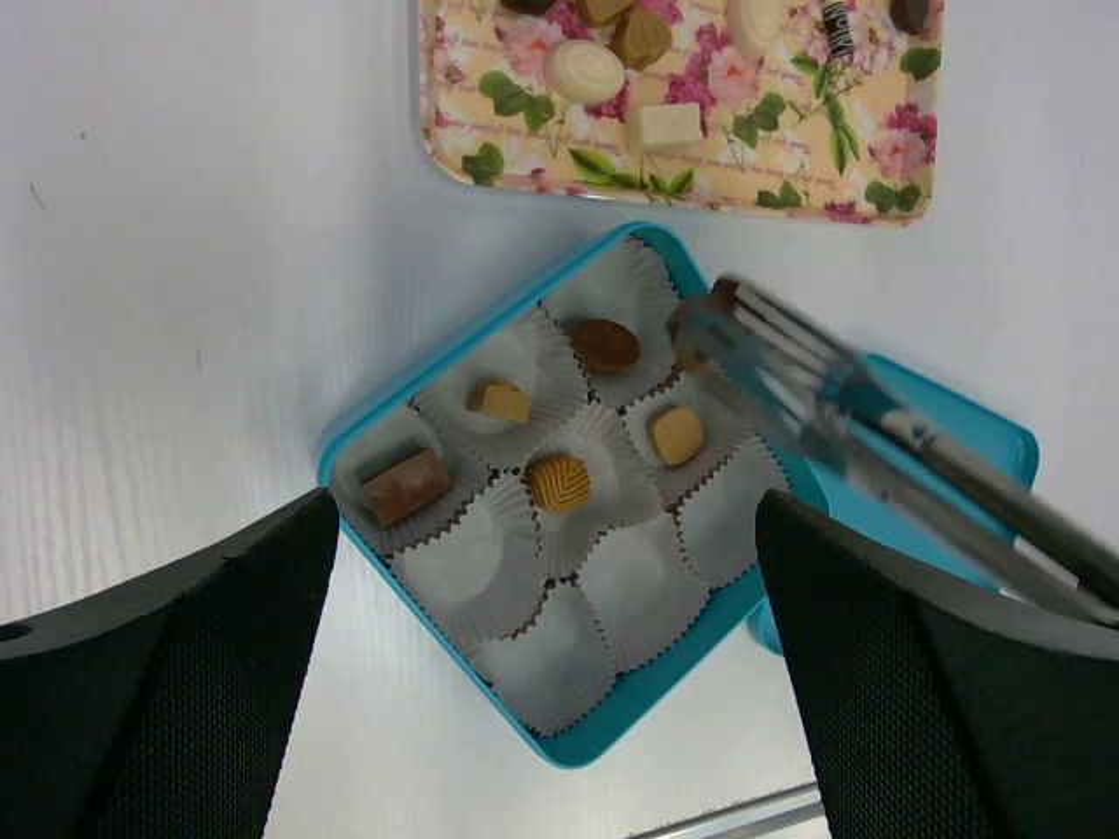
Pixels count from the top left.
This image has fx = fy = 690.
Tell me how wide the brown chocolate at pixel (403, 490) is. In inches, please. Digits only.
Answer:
0.9
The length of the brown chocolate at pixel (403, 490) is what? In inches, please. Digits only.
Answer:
1.3
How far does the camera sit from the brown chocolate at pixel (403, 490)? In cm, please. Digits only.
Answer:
29.8
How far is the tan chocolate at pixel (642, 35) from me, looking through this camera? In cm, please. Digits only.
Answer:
31.6
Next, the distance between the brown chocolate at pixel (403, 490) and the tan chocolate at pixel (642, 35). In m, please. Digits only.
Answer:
0.235
